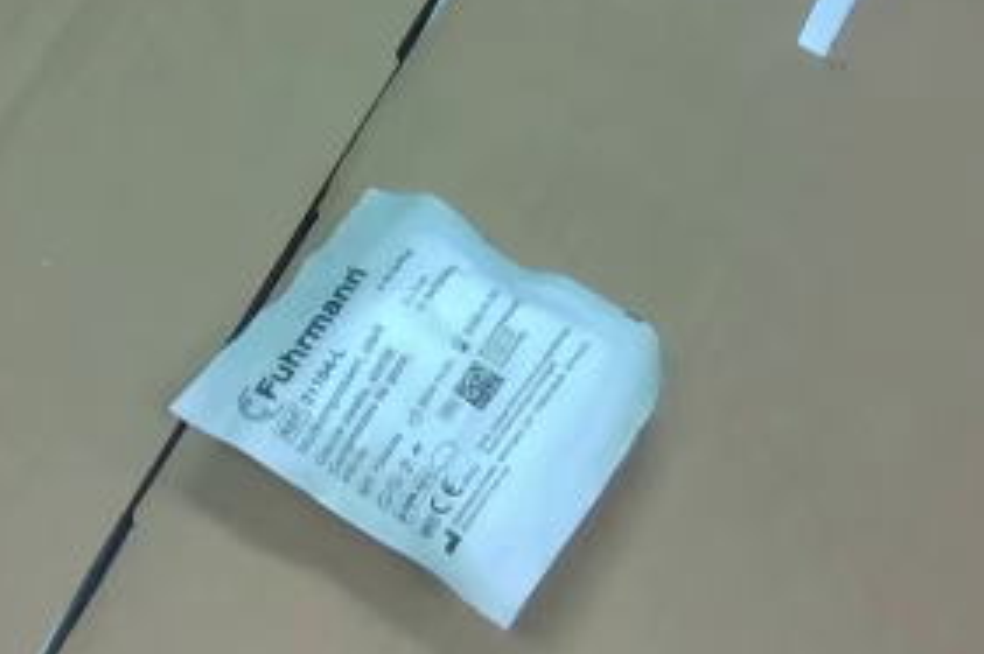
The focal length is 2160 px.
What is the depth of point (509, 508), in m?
0.427
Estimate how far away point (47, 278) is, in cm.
49.2
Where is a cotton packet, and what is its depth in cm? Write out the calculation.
Position in the image: (428, 393)
Edge pixels: (288, 289), (599, 491)
Span in pixels = sqrt((599 - 288)**2 + (491 - 289)**2) = 371 px
Real span ~ 8.0 cm
Distance = focal length * real span / span in pixels = 2160 * 8.0 / 371 = 46.6 cm
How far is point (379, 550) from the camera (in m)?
0.462
